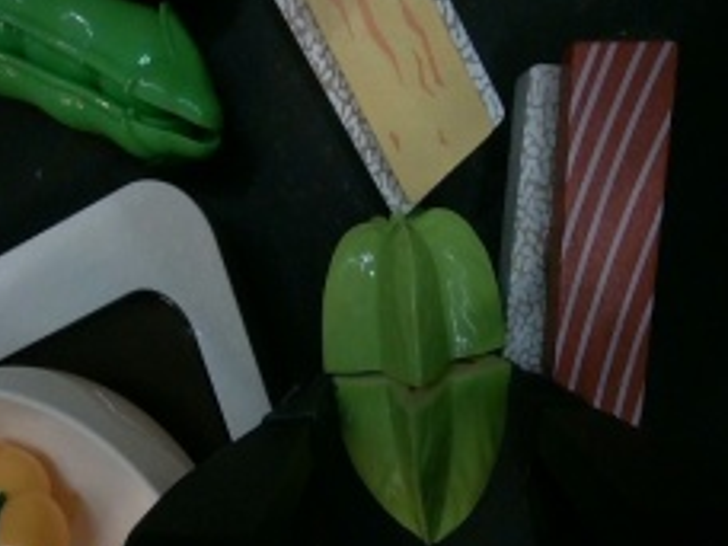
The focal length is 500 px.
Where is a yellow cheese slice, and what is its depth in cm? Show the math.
Location: (368, 49)
Opposite edges: (317, 73), (449, 0)
Size in the image = √((449 - 317)² + (73 - 0)²) = 151 px
Actual size ≈ 3.5 cm
Depth = focal length × actual size / size in the image = 500 × 3.5 / 151 = 11.6 cm
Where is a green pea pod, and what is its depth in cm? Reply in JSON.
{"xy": [81, 62], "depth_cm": 13.4}
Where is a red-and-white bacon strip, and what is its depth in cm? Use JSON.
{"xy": [605, 215], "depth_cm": 12.9}
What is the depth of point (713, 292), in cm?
15.6
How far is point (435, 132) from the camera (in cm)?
12.5
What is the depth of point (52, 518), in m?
0.13
